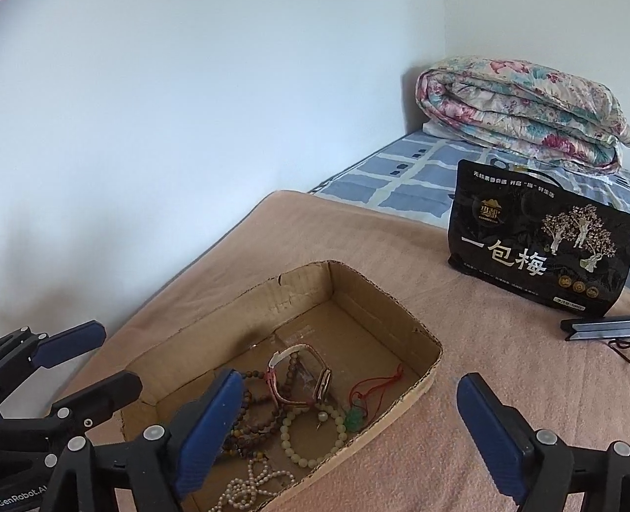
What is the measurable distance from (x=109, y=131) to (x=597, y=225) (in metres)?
0.583

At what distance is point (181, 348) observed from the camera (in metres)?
0.269

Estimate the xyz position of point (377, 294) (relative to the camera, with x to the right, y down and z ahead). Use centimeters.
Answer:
(5.8, 3.6, 27.9)

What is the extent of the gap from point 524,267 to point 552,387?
14.3 centimetres

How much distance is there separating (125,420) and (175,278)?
0.283 m

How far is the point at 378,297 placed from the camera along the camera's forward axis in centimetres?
28.0

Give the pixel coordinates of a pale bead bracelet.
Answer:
(303, 443)

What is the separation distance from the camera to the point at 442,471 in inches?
7.20

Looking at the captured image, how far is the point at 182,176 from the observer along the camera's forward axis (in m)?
0.419

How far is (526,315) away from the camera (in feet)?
0.962

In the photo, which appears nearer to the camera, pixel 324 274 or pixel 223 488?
pixel 223 488

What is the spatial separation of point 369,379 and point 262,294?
13.6 centimetres

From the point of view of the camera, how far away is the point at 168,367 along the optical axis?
26.4 cm

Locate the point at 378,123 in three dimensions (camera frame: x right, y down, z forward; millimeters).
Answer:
(178, -397, 824)

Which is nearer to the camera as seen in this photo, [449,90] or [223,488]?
[223,488]

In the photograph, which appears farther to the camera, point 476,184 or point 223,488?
point 476,184

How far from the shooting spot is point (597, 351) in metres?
0.225

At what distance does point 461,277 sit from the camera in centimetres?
36.1
